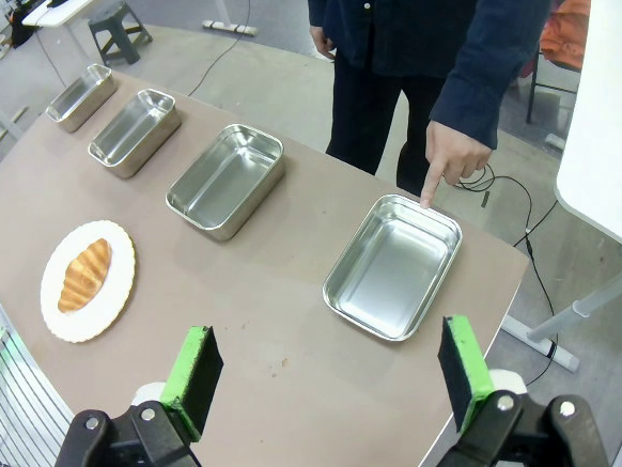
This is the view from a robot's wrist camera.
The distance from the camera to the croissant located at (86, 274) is 56 centimetres.
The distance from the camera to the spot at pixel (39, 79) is 278 centimetres.
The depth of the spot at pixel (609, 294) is 71 centimetres.
